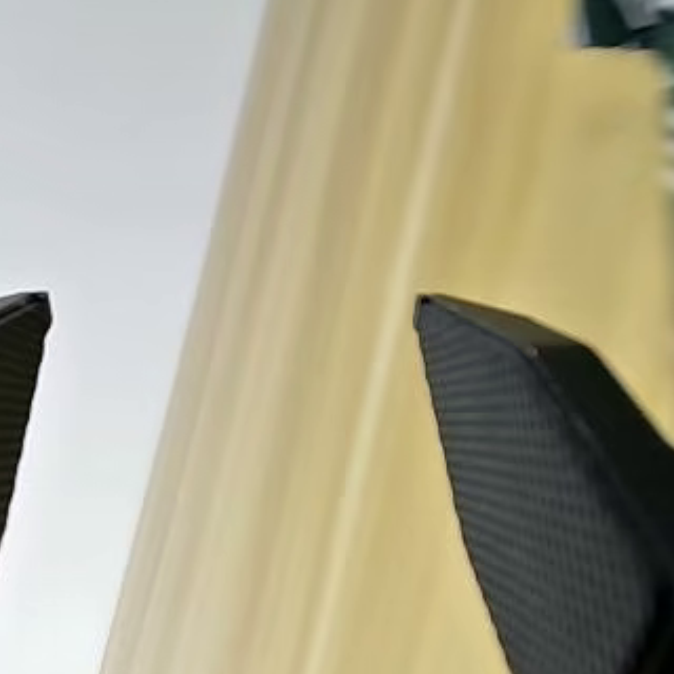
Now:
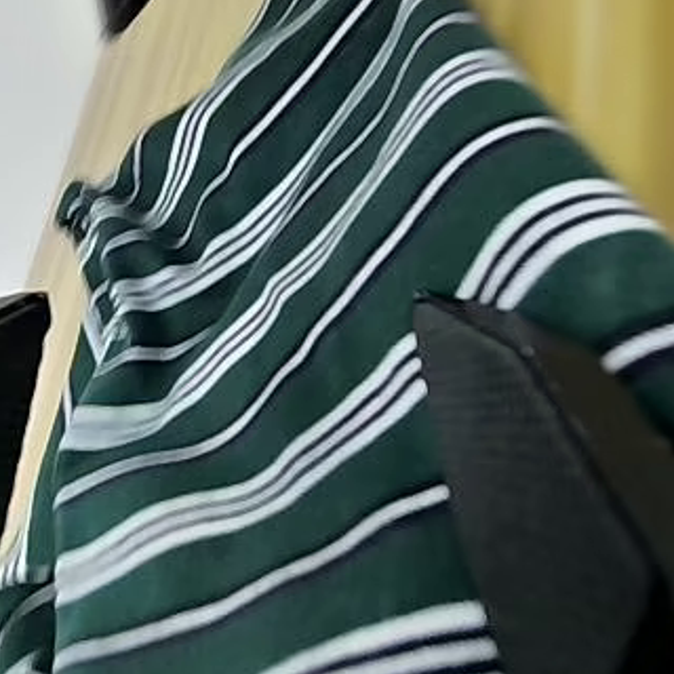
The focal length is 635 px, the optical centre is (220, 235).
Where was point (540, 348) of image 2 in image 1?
on the gripper
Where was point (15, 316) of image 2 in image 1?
on the gripper
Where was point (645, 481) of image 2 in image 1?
on the gripper
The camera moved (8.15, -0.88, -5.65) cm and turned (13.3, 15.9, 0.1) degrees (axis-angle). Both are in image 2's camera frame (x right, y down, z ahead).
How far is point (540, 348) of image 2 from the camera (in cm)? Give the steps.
Same point in image 1: it moves with the camera, so can't triangulate
Depth by eye ≈ 7.0 cm
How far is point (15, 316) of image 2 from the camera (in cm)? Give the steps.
Same point in image 1: it moves with the camera, so can't triangulate
Depth by eye ≈ 8.8 cm
